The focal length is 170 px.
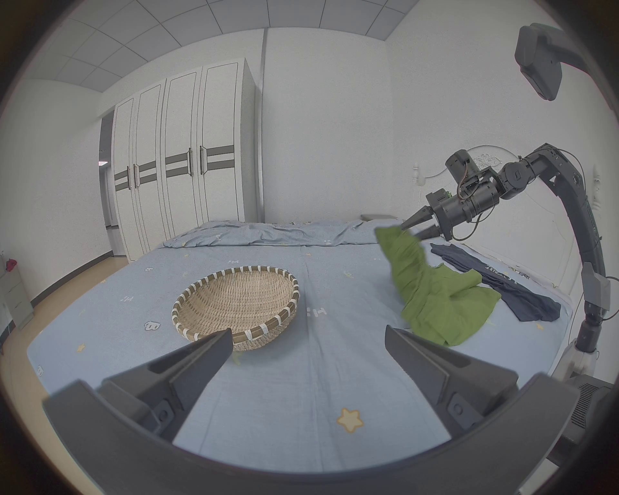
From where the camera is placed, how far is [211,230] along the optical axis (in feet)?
3.178

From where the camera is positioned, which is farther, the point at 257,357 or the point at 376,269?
the point at 376,269

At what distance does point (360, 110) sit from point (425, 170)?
103.8 centimetres

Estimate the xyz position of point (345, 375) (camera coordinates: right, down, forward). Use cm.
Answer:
(6.0, 21.2, 23.3)

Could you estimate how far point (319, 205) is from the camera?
185.7 cm

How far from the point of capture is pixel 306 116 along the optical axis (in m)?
1.524

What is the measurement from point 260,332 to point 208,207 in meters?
1.385

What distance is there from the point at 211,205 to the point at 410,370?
155.2cm

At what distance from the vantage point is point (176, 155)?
1.082 metres

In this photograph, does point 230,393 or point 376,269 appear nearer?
point 230,393

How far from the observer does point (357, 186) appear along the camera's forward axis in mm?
1819

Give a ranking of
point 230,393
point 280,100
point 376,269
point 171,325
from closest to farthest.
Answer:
point 230,393 < point 171,325 < point 376,269 < point 280,100

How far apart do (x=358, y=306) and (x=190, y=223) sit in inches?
60.24

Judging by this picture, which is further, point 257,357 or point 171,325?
point 171,325

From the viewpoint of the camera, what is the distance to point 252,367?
242 millimetres

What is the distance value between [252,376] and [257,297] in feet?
0.744

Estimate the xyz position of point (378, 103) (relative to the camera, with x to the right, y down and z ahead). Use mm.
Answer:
(810, -1695, 1492)

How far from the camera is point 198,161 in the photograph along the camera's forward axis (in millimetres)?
1131

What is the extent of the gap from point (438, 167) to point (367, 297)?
4.258 ft

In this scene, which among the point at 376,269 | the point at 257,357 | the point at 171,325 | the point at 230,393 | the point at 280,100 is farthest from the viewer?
the point at 280,100

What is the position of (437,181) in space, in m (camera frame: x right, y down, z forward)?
(1.003, -0.524, 1.065)

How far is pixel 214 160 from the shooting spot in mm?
1153

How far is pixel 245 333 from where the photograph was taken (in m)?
0.217
